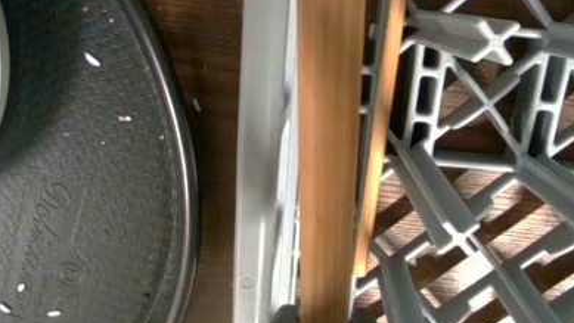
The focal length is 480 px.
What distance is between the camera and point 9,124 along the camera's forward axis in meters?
0.223

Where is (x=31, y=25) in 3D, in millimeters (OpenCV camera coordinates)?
(-108, -58, 208)

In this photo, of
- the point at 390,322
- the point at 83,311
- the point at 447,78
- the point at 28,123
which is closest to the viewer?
the point at 390,322

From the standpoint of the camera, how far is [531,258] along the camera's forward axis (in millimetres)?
214

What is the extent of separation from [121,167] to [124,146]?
1.0 centimetres

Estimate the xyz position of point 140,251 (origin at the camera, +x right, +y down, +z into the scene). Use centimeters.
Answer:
(-7.1, 4.4, 23.8)

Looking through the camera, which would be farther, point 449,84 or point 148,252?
point 148,252

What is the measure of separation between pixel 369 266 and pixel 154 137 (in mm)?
115

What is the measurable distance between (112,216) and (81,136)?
0.040 m

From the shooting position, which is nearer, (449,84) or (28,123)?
(449,84)

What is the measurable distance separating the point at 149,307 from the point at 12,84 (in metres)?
0.124

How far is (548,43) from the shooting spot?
0.591ft

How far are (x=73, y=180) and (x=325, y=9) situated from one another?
0.652ft

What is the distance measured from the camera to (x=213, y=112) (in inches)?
8.52

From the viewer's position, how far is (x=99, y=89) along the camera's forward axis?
8.43 inches

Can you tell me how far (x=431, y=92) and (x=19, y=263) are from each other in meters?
0.214

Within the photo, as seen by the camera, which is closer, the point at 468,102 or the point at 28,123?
the point at 468,102

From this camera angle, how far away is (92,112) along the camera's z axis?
0.715 ft

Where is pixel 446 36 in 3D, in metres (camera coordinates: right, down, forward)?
(0.047, -0.037, 0.139)

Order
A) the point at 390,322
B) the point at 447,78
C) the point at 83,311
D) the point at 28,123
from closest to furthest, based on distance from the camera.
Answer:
the point at 390,322 → the point at 447,78 → the point at 28,123 → the point at 83,311

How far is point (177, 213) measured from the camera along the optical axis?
0.701 ft

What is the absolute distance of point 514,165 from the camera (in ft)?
0.651

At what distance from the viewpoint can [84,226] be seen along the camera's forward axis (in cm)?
23.6
